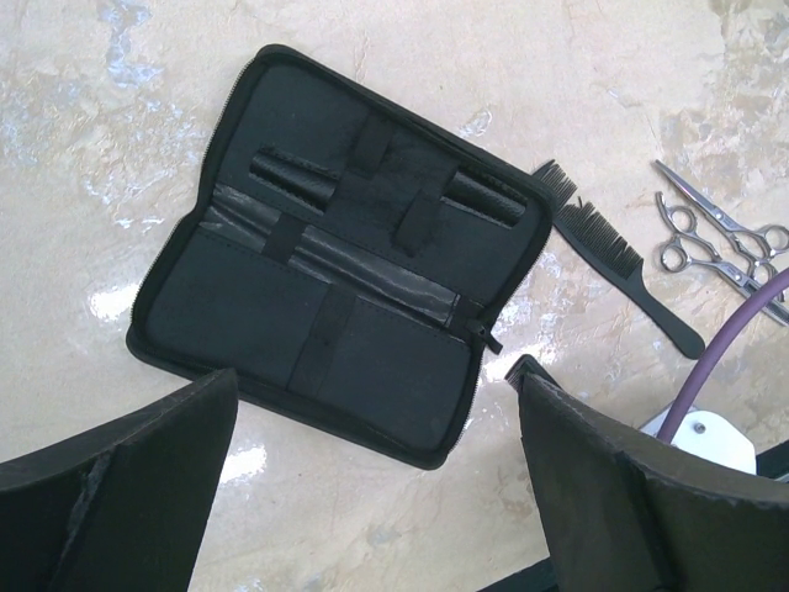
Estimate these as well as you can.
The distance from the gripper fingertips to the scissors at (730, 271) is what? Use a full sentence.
From the fingertips, the distance to the scissors at (730, 271) comes to 37.4 centimetres.
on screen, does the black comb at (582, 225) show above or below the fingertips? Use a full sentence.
The black comb at (582, 225) appears above the fingertips in the shot.
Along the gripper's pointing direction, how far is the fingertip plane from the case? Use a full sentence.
The along-axis distance from the fingertips to the case works out to 15.8 centimetres.
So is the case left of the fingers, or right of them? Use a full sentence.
In the photo, the case is found to the left of the gripper.
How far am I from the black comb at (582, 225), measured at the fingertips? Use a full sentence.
Right now, the black comb at (582, 225) is 27.6 centimetres from the gripper tips.
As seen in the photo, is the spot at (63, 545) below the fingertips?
Yes.
